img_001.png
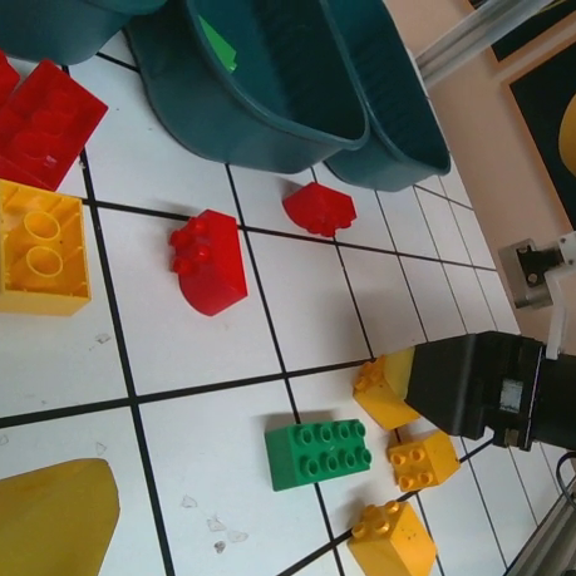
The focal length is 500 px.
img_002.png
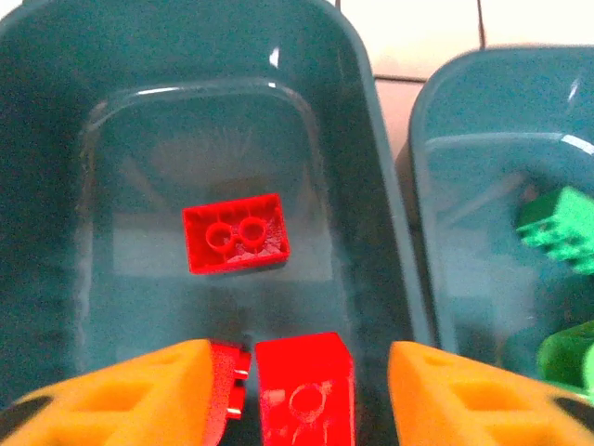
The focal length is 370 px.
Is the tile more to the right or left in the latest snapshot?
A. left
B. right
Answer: B
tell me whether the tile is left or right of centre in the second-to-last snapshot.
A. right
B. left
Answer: B
